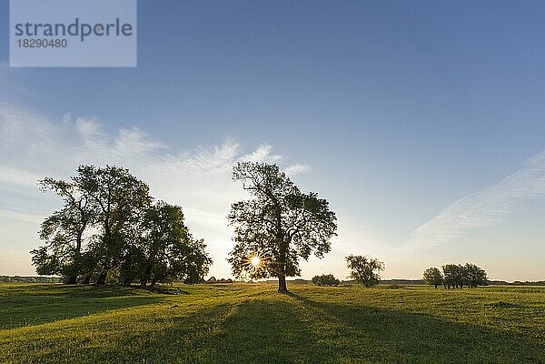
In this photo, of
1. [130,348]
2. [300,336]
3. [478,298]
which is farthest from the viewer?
[478,298]

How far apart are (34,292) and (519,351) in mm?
58840

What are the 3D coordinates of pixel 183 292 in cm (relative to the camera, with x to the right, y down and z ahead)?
(-1820, 2244, 7706)

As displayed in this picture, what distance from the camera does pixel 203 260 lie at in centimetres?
7925

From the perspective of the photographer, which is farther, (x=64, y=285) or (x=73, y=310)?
(x=64, y=285)

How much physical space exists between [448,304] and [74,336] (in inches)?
1333

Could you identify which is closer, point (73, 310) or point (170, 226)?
point (73, 310)

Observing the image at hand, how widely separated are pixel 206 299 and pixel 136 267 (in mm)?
21031

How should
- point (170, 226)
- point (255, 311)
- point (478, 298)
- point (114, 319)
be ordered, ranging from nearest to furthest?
1. point (114, 319)
2. point (255, 311)
3. point (478, 298)
4. point (170, 226)

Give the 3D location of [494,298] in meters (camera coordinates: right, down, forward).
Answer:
(24.87, 13.07, 42.44)

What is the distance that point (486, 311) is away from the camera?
32.7 meters

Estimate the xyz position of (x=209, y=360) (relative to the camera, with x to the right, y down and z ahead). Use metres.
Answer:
(-2.68, 7.57, 16.08)

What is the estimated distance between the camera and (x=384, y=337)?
871 inches

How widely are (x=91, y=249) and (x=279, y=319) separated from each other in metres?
52.1

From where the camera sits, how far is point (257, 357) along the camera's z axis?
17109 mm

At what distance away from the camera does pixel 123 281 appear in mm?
72562

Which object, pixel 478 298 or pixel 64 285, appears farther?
pixel 64 285

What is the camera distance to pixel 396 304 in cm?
3897

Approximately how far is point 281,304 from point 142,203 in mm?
47202

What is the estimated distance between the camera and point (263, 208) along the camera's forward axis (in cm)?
5909

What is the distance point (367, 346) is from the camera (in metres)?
19.6

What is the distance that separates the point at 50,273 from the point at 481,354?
7259 cm

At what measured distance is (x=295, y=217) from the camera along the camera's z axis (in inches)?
2280
